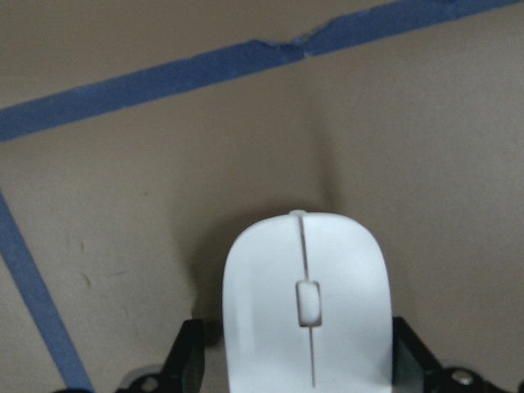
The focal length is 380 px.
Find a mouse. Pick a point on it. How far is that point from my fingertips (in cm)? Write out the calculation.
Where the fingertips would meet: at (292, 336), depth ≈ 16.0 cm
Mouse: at (306, 300), depth ≈ 13.0 cm
Forward = object depth − fingertip depth = 13.0 − 16.0 = -3.0 cm
Right of the fingertips ≈ 0.3 cm
Down from the fingertips ≈ -2.3 cm
Total distance = √(forward² + right² + down²) = √((-3.0)² + 0.3² + (-2.3)²) = 3.8 cm
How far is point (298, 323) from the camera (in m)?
0.130
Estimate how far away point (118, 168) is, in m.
0.132
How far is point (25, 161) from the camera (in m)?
0.130
